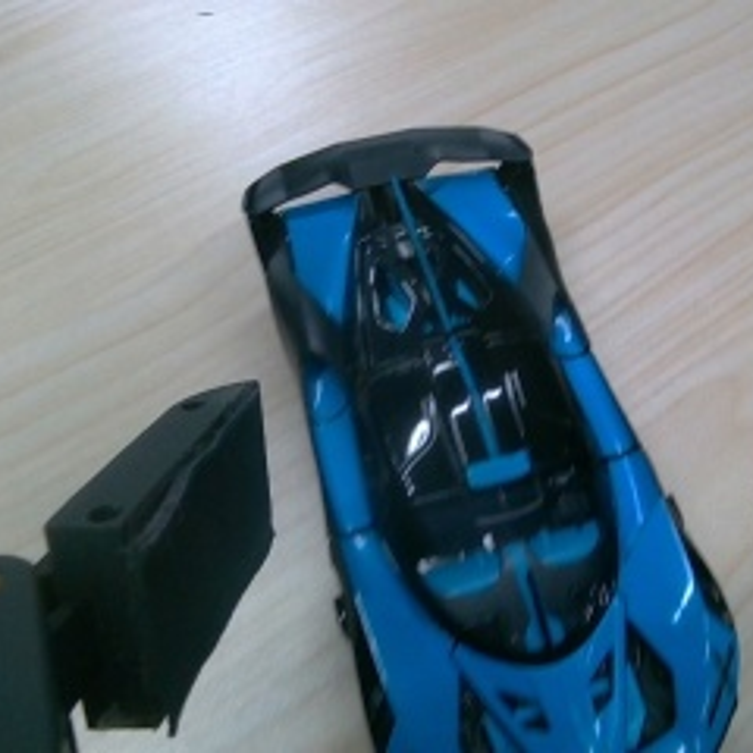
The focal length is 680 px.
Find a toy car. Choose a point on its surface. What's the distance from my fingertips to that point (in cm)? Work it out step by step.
Where the fingertips would meet: at (510, 422), depth ≈ 11.4 cm
Toy car: at (531, 610), depth ≈ 12.0 cm
Forward = object depth - fingertip depth = 12.0 - 11.4 = 0.6 cm
Right of the fingertips ≈ 0.4 cm
Down from the fingertips ≈ 3.4 cm
Total distance = √(forward² + right² + down²) = √(0.6² + 0.4² + 3.4²) = 3.5 cm
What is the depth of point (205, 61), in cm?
22.3
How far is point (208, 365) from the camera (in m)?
0.17
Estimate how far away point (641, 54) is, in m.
0.23
